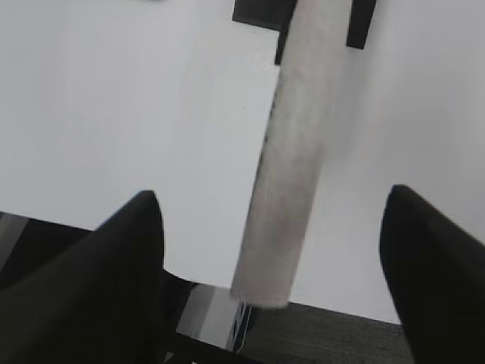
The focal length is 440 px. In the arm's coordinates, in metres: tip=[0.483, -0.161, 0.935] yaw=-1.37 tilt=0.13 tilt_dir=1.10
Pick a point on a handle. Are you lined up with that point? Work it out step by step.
Handle: at (298, 113)
Spot straight below the gripper: (276, 206)
Offset right in the picture ≈ 0.006 m
Offset up in the picture ≈ 0.027 m
Picture right, in the arm's axes = (cos(yaw), sin(yaw)) = (cos(-1.37), sin(-1.37)) = (0.199, -0.980)
Picture up, in the arm's axes = (-sin(yaw), cos(yaw)) = (0.980, 0.199)
Move = offset right × picture right + offset up × picture up = 0.006 × (0.199, -0.980) + 0.027 × (0.980, 0.199) = (0.028, -0.001) m
Target = tip + move = (0.483, -0.161) + (0.028, -0.001) = (0.511, -0.162) m
Distance to move = √(0.028² + (-0.001)²) = 0.028 m
Lined up (within 0.02 m)? 0.028 ≥ 0.02, so no
